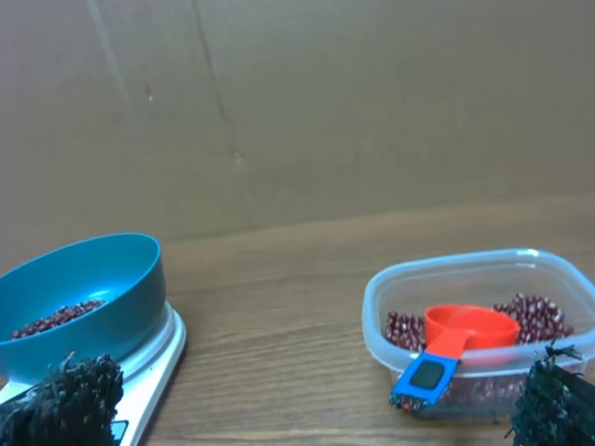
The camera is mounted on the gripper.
### Which is closer to the gripper's fingertips, the scale near (x=147, y=364) or the orange scoop near (x=474, y=320)?
orange scoop

### Does the bowl near (x=105, y=269) appear on the right-hand side relative to the gripper? Reply YES or NO.
NO

### By how much should the gripper move forward to bring its tips level with the bowl near (x=105, y=269)? Measure in cm. No need to be exact.
31

